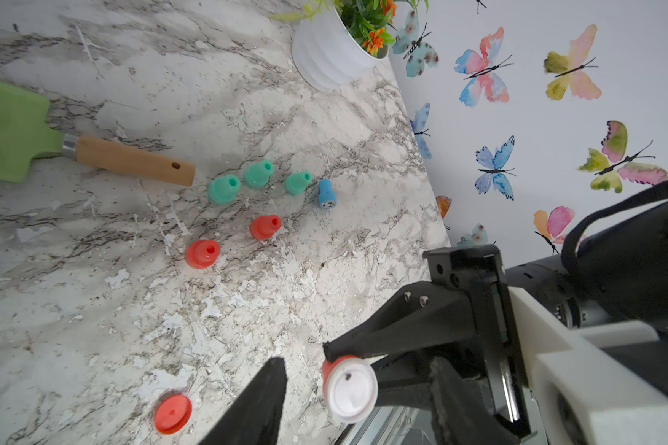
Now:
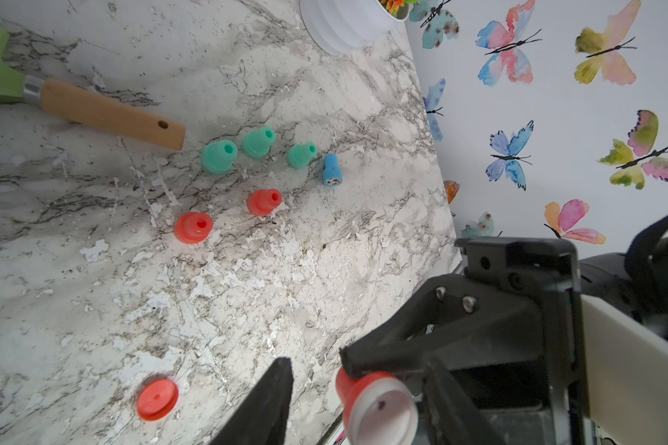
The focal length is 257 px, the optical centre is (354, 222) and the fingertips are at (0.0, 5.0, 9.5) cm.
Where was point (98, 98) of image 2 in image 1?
[121, 147]
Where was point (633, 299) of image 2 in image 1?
[569, 289]
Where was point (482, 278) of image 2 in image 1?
[439, 282]
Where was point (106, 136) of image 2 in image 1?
[127, 179]
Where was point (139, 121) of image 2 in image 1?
[155, 164]
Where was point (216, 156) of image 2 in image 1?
[222, 188]
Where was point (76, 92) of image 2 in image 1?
[103, 144]
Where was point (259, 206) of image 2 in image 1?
[260, 231]
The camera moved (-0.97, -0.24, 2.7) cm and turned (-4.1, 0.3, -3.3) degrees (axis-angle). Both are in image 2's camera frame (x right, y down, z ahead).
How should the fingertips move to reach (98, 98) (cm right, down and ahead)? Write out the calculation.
In image 1: (121, 147)
Lens distortion: small
Without the rotation = (121, 147) rotated by (4.1, -0.3, 3.3) degrees = (118, 112)
Shift in x = 118 − 98 = 20 px
Pixels from centre = 118 − 354 = -236 px
Depth = (focal length × move right − pixels from centre × move ahead) ÷ shift = (257 × (-0.97) − (-236) × 2.7) ÷ 20 = (-249.29 − (-637.2)) ÷ 20 = 387.91 ÷ 20 = 19.4 cm
Right of the camera ≈ -19.4 cm
Down from the camera ≈ -8.8 cm
Offset = (right, down, depth) − fingertips = (-19.4, -8.8, 19.4) − (0.0, 5.0, 9.5) = (-19.4, -13.8, 9.9) cm
Between the fingers? no
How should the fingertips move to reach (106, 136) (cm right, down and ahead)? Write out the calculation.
In image 1: (127, 179)
Lens distortion: small
Without the rotation = (127, 179) rotated by (4.1, -0.3, 3.3) degrees = (124, 146)
Shift in x = 124 − 106 = 18 px
Pixels from centre = 124 − 354 = -230 px
Depth = (focal length × move right − pixels from centre × move ahead) ÷ shift = (257 × (-0.97) − (-230) × 2.7) ÷ 18 = (-249.29 − (-621)) ÷ 18 = 371.71 ÷ 18 = 20.7 cm
Right of the camera ≈ -20.1 cm
Down from the camera ≈ -6.5 cm
Offset = (right, down, depth) − fingertips = (-20.1, -6.5, 20.7) − (0.0, 5.0, 9.5) = (-20.1, -11.5, 11.2) cm
Between the fingers? no
